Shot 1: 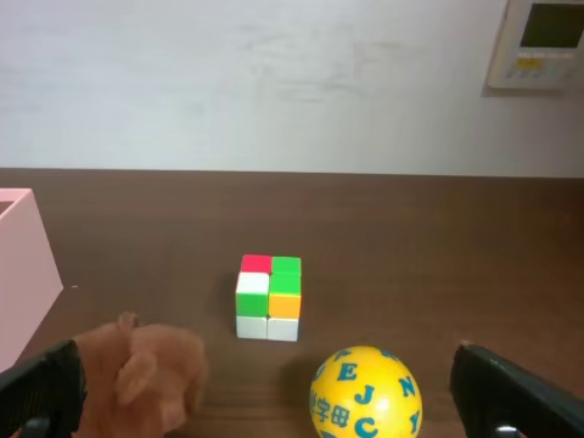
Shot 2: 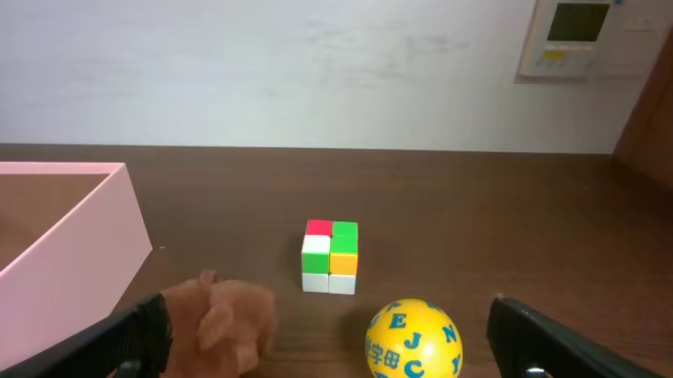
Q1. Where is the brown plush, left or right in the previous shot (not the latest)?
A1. Left.

